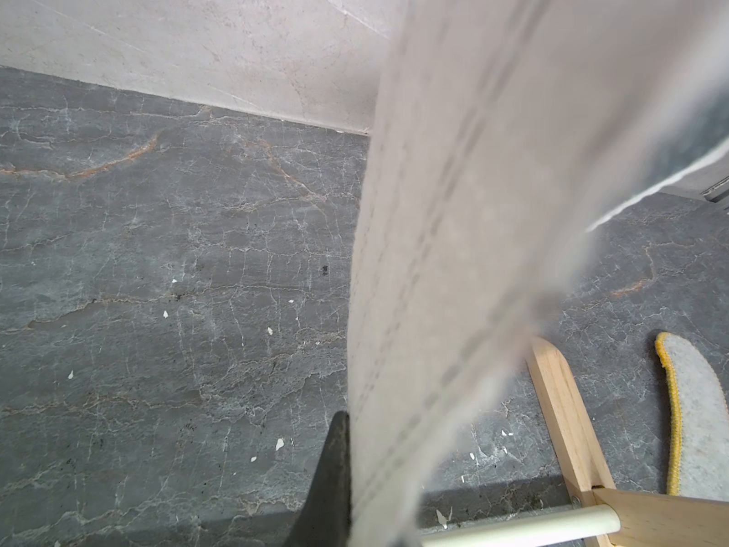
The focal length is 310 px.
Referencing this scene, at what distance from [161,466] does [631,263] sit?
1.553 ft

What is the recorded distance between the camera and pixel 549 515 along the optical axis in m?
0.20

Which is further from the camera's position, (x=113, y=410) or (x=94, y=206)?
(x=94, y=206)

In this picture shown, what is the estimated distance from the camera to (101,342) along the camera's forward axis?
0.19 metres

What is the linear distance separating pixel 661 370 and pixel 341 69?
418 mm

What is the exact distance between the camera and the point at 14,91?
0.854ft

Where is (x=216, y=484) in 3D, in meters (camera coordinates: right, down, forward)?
(-0.086, 0.114, 0.177)

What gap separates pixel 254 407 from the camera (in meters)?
0.20

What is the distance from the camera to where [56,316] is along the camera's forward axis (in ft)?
0.64

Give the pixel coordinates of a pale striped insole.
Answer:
(447,237)

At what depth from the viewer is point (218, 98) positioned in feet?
1.05

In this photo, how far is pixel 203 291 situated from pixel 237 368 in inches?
2.40

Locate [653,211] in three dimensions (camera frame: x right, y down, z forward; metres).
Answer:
(0.387, -0.078, 0.422)

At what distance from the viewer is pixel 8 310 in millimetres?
188

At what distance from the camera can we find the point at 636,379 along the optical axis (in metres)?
0.29

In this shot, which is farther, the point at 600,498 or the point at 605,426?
the point at 605,426

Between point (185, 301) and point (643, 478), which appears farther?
point (643, 478)

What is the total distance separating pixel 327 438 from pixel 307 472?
0.473 ft
